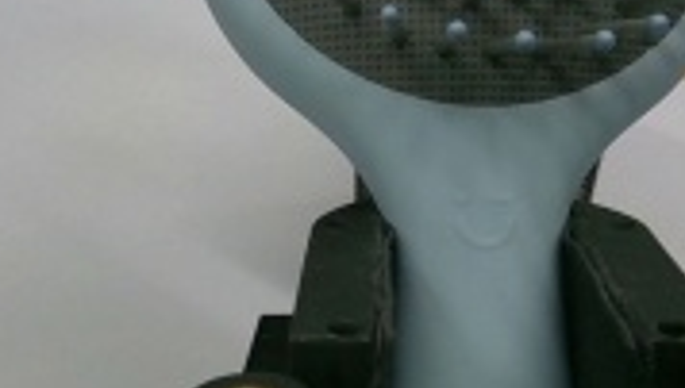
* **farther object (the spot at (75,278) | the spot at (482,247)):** the spot at (75,278)
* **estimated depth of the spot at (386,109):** 3 in
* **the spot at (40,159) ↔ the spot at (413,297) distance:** 12 in
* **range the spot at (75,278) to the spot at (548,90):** 9 in
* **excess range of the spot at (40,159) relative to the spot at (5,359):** 3 in
